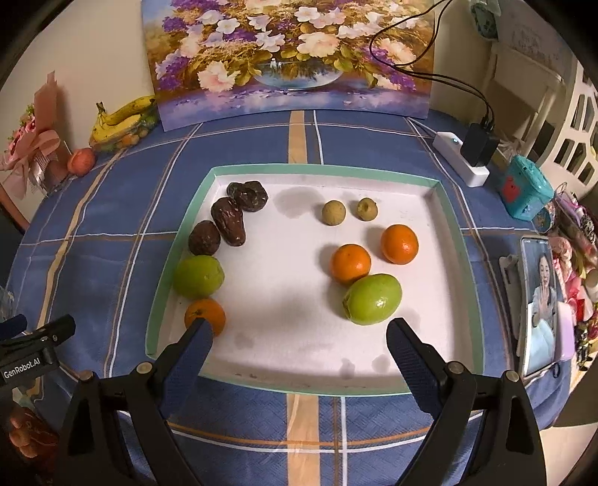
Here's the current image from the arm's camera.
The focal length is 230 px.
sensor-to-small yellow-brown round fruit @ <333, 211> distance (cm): 22.6
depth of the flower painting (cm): 32.0
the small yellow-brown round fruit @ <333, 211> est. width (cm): 2.4
